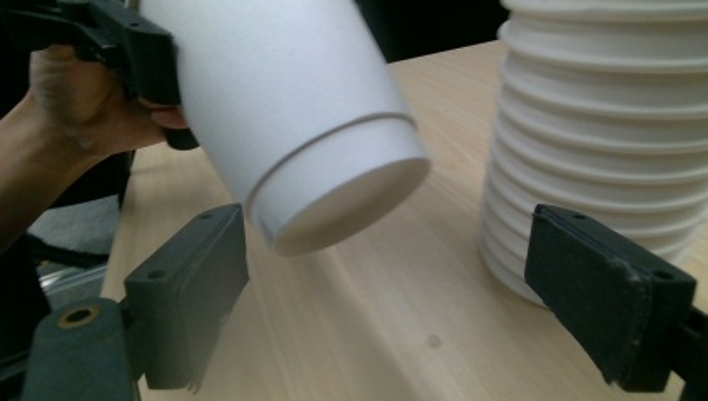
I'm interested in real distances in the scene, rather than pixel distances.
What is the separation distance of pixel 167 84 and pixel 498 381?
0.521ft

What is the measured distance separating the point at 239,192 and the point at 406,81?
398mm

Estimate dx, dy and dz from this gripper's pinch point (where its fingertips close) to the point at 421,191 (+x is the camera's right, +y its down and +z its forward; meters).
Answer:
(0.039, -0.013, 0.141)

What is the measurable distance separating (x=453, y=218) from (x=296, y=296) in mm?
107

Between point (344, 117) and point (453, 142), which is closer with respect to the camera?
point (344, 117)

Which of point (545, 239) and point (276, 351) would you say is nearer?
point (545, 239)

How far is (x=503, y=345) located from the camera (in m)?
0.154

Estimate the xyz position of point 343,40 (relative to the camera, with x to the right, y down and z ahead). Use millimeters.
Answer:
(-3, -47, 107)

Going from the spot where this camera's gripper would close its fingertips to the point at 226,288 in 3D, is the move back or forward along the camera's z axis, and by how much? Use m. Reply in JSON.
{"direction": "back", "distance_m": 0.027}

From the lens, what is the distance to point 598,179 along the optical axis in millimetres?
123

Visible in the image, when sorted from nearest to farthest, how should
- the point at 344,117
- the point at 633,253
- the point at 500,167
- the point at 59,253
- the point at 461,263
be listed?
the point at 633,253
the point at 344,117
the point at 500,167
the point at 461,263
the point at 59,253

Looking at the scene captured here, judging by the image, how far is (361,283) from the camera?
0.191m

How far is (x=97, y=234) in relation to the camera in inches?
48.99

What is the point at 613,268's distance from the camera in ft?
0.229

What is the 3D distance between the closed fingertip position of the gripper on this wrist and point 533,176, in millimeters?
71

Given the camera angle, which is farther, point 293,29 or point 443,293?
point 443,293

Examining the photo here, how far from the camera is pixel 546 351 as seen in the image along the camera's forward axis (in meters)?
0.149

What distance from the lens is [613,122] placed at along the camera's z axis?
0.114 meters

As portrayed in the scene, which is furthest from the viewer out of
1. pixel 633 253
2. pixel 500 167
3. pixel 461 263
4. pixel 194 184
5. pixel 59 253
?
pixel 59 253

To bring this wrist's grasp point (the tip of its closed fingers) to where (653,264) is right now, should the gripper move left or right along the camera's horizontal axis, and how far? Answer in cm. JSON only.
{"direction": "right", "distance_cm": 4.8}

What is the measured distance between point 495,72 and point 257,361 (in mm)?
421

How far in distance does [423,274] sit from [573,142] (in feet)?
0.322

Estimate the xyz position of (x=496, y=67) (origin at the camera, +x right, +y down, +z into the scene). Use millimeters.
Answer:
(181, -167, 456)

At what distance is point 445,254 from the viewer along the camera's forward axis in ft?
0.658

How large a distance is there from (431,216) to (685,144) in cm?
13.3

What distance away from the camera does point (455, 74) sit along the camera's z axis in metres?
0.454

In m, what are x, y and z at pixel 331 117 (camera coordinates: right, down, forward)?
(-0.006, -0.022, 0.097)
